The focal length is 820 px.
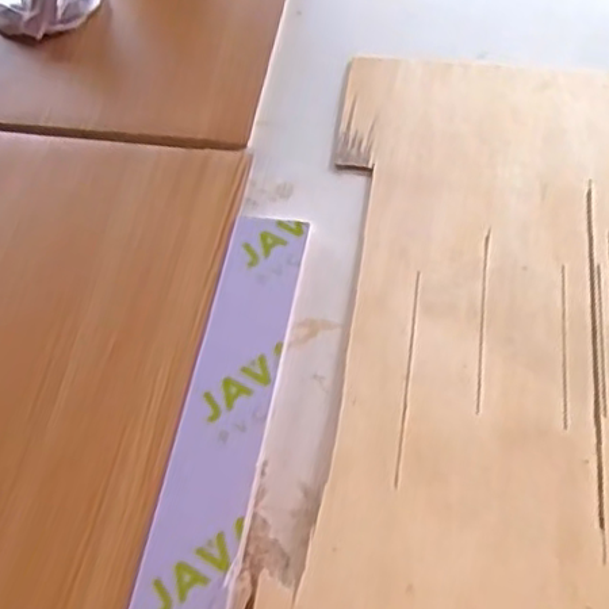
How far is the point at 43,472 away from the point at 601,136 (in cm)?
69.3

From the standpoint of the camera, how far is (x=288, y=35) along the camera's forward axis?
3.404 ft

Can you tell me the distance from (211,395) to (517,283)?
1.074 feet

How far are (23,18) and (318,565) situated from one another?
2.567 feet

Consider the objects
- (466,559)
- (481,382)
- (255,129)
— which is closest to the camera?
(466,559)

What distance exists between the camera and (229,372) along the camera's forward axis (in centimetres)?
79.9

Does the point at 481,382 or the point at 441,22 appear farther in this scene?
the point at 441,22

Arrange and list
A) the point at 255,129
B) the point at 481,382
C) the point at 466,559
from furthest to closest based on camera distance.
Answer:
the point at 255,129 > the point at 481,382 > the point at 466,559

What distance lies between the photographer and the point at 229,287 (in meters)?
0.846

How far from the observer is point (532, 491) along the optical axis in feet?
2.355

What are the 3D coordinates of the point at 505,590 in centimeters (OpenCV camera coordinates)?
(16.6, 23.3, 67.8)

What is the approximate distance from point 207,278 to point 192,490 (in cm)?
22.2

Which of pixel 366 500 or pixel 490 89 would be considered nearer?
pixel 366 500

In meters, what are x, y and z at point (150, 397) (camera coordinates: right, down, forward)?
(-0.145, 0.086, 0.796)

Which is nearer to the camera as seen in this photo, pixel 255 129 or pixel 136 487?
pixel 136 487

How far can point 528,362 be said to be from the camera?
78.3cm

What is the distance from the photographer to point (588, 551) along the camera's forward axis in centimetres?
68.2

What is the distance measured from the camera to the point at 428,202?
2.936 ft

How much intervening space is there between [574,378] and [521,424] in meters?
0.071

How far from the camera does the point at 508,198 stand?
88.7cm

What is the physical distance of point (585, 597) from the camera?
2.178ft

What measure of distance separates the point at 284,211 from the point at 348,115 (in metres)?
0.163

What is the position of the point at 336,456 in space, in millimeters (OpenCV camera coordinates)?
(30, 138, 759)
